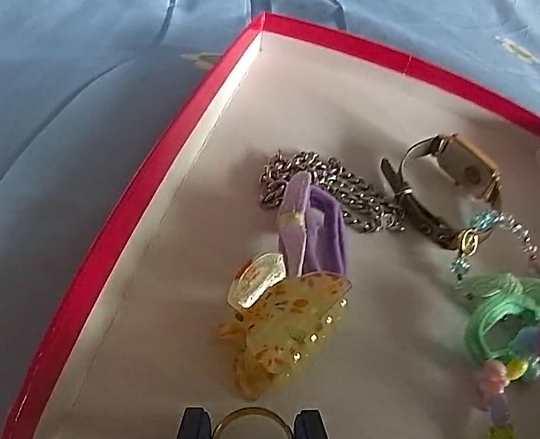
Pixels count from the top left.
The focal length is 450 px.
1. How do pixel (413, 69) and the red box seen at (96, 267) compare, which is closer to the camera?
red box seen at (96, 267)
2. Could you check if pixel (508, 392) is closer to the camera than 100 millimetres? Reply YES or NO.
NO.
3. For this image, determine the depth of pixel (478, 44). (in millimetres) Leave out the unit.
366
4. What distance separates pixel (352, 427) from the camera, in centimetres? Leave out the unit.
13.2
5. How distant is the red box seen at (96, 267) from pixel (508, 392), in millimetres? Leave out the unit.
155
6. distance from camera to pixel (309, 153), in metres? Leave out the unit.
0.215
